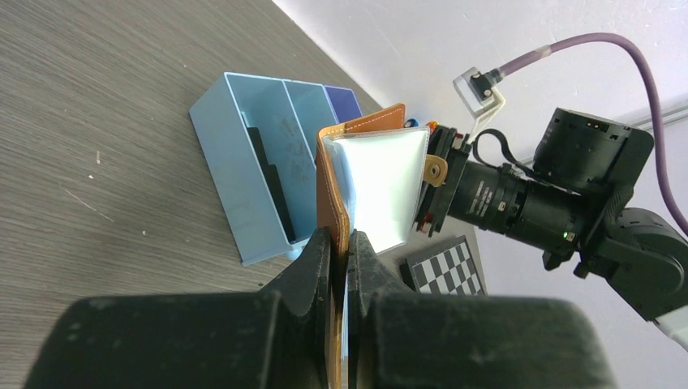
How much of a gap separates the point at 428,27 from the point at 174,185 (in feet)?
1.69

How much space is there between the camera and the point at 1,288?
20.3cm

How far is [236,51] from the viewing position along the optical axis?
0.44 m

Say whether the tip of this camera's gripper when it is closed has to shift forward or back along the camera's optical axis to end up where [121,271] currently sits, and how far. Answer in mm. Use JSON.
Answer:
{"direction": "forward", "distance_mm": 105}

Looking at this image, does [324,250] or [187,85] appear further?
[187,85]

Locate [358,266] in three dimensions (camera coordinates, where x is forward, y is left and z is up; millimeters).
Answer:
(100, -4, -20)

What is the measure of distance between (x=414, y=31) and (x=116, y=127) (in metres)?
0.51

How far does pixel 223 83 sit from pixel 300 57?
27.6 cm

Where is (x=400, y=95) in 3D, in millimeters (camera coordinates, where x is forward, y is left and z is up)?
(745, -120, 213)

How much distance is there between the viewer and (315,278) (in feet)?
0.30

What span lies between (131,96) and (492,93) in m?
0.32

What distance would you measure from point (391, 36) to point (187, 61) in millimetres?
386

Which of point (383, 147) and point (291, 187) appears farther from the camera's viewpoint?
point (291, 187)

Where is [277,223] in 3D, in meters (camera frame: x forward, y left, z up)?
(0.303, 0.058, -0.024)

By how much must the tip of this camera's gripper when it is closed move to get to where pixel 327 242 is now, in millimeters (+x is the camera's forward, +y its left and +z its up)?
(-25, 3, 2)

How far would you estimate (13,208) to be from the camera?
0.22m

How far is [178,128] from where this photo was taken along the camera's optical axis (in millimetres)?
333

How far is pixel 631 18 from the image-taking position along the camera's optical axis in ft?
1.98

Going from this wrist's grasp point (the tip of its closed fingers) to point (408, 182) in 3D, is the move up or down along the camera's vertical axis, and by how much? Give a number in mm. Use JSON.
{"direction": "up", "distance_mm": 26}

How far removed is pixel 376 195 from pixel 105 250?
20.1 centimetres

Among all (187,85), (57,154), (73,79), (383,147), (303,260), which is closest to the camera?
(303,260)

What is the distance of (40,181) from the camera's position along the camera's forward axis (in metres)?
0.23

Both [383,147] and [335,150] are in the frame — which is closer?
[335,150]

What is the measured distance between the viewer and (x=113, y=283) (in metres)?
0.25

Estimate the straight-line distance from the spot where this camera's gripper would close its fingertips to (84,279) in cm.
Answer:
19.7

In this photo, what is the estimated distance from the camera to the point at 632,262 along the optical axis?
0.828 ft

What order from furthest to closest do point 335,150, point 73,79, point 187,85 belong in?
point 187,85 > point 73,79 > point 335,150
